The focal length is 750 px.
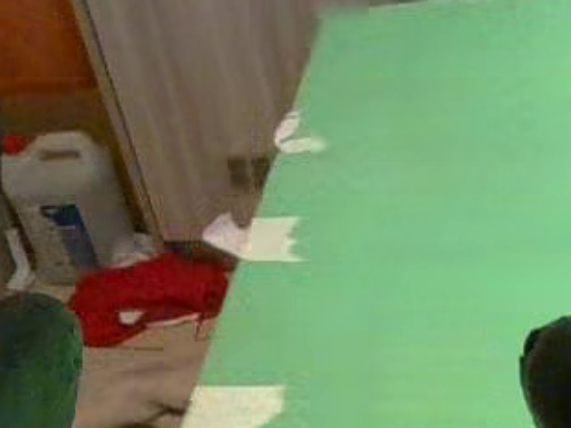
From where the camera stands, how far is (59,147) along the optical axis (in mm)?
1132

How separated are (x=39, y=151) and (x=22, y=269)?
22.7 cm

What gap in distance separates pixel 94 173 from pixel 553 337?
3.534 ft

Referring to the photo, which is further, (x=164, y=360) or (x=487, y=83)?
(x=164, y=360)

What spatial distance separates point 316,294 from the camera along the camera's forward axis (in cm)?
41.9

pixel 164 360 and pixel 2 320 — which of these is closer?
pixel 2 320

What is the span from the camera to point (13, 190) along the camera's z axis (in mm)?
1134

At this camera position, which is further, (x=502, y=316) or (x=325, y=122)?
(x=325, y=122)

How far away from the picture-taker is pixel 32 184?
3.695ft

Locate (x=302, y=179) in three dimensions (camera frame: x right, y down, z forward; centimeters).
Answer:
(1.0, -2.3, 51.8)

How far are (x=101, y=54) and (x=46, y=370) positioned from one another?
0.962 metres

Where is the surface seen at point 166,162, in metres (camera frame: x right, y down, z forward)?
(-0.170, -0.071, 1.072)

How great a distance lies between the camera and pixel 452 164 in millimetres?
503

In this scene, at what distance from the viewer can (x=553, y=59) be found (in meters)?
0.602

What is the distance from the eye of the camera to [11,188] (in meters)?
1.134

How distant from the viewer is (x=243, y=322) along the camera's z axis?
40.9cm

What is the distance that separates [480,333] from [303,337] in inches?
3.50

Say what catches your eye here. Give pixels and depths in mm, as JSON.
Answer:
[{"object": "red cloth", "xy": [147, 296], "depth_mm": 1125}, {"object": "white jug", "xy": [65, 191], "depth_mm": 1120}]
